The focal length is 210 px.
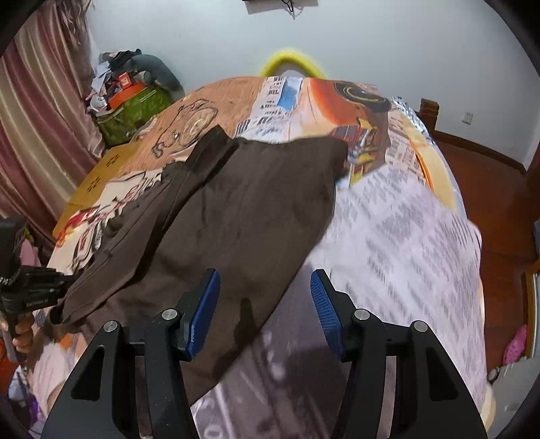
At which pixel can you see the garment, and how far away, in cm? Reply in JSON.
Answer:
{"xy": [243, 209], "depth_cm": 19.7}

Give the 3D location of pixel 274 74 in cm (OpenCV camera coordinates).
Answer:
(7.3, -96.0, 107.9)

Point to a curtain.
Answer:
(37,135)

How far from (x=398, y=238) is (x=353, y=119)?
32.5 cm

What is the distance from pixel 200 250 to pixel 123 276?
101 mm

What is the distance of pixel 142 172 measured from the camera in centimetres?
48.3

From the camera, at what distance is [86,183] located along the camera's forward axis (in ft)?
2.102

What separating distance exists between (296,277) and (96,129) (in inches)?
79.53

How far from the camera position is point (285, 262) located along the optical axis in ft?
0.535

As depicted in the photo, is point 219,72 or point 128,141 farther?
point 128,141

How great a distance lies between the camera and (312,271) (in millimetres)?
156

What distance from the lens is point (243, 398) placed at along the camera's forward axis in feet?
0.395

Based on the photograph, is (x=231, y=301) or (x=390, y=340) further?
(x=231, y=301)

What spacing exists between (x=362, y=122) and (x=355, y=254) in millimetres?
331

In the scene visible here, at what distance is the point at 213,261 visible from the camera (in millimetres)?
177

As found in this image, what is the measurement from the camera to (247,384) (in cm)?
12.7

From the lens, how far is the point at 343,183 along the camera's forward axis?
203 millimetres

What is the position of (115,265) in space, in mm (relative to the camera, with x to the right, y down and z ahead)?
(-173, 48, 197)
